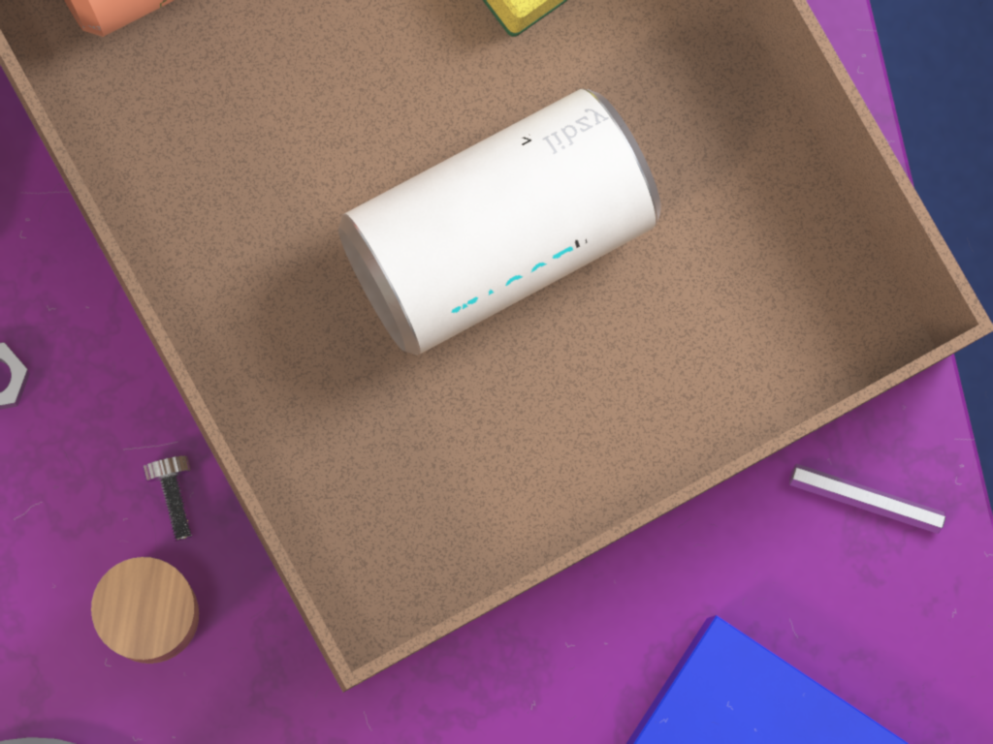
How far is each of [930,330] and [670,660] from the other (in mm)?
181

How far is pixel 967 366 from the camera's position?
1825 millimetres

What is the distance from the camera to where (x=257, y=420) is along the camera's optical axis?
3.732ft

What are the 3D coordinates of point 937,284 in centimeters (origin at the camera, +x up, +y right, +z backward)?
(3.6, 18.3, -111.7)

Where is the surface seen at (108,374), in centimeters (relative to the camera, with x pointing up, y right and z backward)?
(-0.1, -16.4, -113.8)

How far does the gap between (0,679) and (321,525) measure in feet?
0.48

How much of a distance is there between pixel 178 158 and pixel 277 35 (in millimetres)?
69

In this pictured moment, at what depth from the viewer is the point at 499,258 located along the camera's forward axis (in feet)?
3.58

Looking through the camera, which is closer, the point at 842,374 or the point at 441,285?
the point at 441,285

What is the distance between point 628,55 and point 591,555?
0.717 ft

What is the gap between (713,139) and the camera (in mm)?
1169

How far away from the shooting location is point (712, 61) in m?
1.17

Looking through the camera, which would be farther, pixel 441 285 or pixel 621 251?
pixel 621 251

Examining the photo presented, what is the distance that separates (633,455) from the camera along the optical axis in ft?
3.76

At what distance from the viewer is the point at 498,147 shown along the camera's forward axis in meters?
1.10

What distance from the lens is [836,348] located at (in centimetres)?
116.0
